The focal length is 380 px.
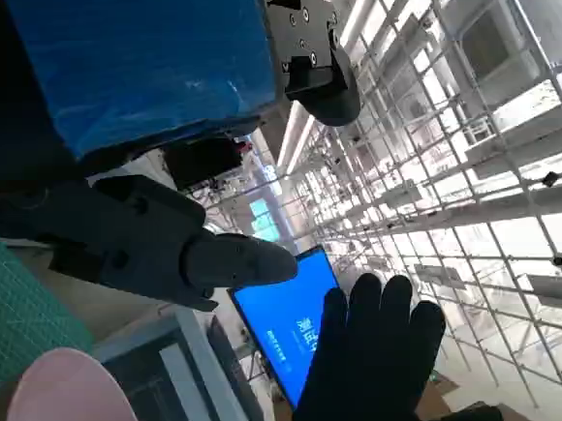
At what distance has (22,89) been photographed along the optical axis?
0.05m

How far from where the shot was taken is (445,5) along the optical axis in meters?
2.94

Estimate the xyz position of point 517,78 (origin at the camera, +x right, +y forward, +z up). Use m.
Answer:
(1.634, 2.587, 0.909)

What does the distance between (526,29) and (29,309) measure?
2960 mm

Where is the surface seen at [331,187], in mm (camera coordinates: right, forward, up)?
(759, 5678, 346)

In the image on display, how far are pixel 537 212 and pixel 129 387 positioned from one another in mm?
2929

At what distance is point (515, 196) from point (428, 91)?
1255mm

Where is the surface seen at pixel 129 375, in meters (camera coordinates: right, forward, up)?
(-0.467, 1.163, -0.511)

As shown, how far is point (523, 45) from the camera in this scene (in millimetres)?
2438

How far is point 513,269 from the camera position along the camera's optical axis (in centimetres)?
346.8

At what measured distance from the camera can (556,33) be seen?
2.24 metres

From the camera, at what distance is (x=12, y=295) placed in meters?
0.42

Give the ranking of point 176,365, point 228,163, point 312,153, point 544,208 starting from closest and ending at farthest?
point 176,365, point 228,163, point 544,208, point 312,153

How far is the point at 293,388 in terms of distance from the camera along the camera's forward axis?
1.27 m

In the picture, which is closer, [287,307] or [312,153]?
[287,307]

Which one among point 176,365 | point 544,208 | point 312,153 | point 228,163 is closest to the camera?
point 176,365

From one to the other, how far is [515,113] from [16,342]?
3220 millimetres

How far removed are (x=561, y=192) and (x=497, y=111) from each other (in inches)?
29.82

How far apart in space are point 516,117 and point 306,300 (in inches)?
96.51

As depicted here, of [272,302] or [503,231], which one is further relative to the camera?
[503,231]

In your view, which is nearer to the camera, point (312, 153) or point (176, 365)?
point (176, 365)

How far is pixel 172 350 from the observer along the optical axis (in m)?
1.08

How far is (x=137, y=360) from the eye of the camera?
1.16 m
